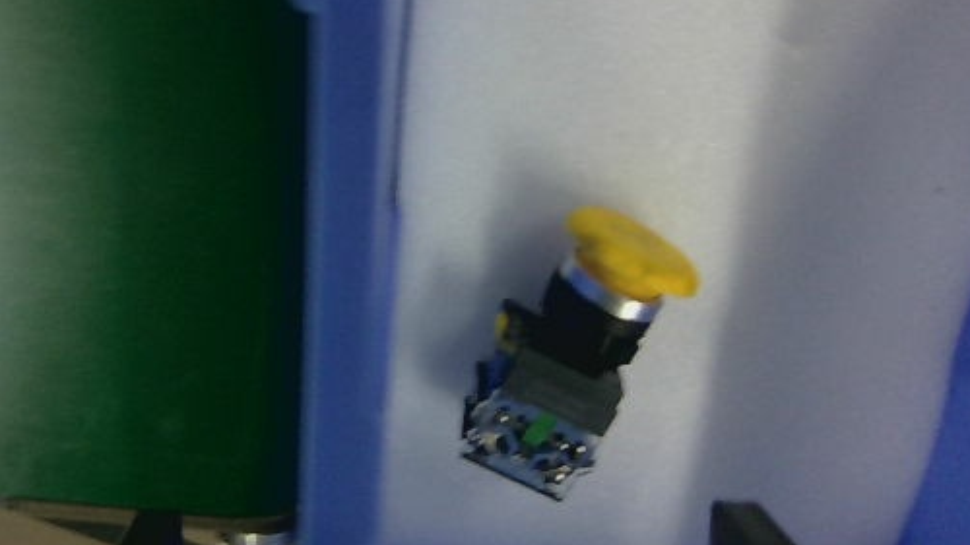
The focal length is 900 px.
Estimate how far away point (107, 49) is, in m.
0.212
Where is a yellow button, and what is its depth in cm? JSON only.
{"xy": [645, 268], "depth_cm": 23.5}
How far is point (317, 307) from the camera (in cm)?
15.7
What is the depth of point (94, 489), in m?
0.251
